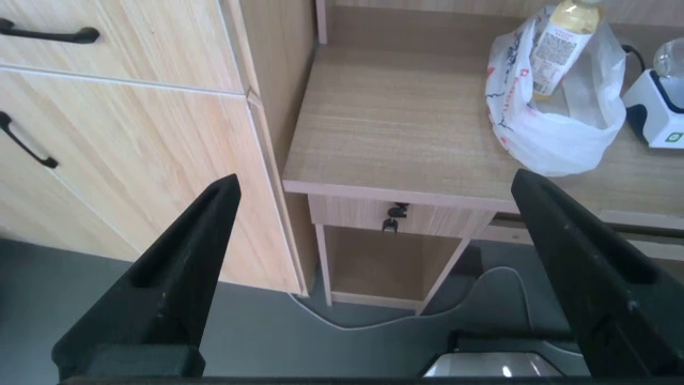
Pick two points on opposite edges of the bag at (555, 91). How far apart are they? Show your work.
Actual size ≈ 19.8 cm
Endpoints: (485, 91), (620, 91)
Apparent size = 620 − 485 = 135 px
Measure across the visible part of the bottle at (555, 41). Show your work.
Actual size ≈ 6.4 cm
Endpoints: (542, 32), (578, 56)
Apparent size = √((578 − 542)² + (56 − 32)²) = 43 px
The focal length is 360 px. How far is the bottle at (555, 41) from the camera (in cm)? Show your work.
Depth = focal length × actual size ÷ apparent size = 360 × 6.4 ÷ 43 = 53.6 cm
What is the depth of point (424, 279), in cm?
100.6
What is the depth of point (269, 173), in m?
0.576
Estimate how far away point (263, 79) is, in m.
0.460
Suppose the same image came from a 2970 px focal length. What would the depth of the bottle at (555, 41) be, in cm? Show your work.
Depth = focal length × actual size ÷ apparent size = 2970 × 6.4 ÷ 43 = 442.0 cm
